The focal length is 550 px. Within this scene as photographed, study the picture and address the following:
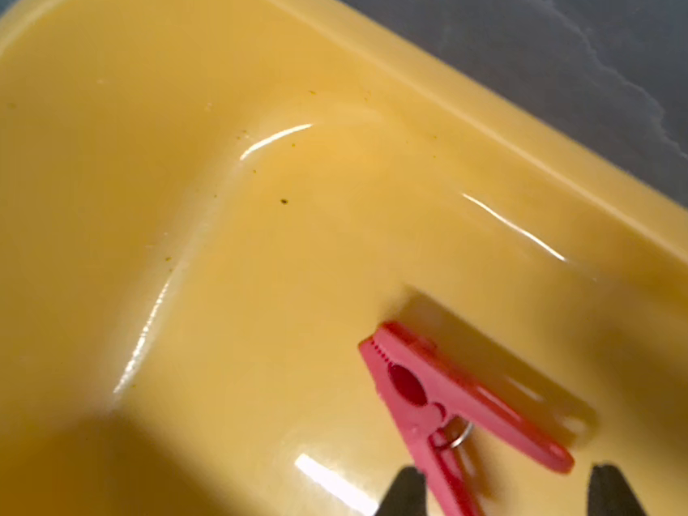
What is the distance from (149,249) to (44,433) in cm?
5.1

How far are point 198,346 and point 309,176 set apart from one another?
0.056 m

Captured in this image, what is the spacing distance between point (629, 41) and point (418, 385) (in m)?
0.098

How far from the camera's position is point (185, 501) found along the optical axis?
6.94 inches

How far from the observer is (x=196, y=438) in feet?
0.575

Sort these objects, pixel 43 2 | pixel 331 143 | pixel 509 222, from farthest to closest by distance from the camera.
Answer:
pixel 331 143
pixel 509 222
pixel 43 2

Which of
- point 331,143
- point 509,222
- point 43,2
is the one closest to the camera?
point 43,2

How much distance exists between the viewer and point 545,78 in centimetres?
13.2

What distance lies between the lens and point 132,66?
0.131m

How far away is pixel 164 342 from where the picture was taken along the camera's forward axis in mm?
181

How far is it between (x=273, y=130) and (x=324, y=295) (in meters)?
0.047

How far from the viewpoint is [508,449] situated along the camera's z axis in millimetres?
136

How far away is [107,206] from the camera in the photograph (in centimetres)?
15.4

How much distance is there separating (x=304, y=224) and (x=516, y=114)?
91 mm

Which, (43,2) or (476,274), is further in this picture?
(476,274)

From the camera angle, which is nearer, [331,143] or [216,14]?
[216,14]

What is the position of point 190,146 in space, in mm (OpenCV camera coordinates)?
(-39, -29, 160)

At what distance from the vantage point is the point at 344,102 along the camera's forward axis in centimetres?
15.1

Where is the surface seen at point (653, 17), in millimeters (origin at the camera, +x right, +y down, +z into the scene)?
(78, -57, 120)

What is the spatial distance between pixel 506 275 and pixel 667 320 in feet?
0.132

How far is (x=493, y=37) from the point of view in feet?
0.455

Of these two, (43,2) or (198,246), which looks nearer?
(43,2)

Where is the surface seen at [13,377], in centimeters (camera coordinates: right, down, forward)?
(-7.5, 2.5, 16.1)
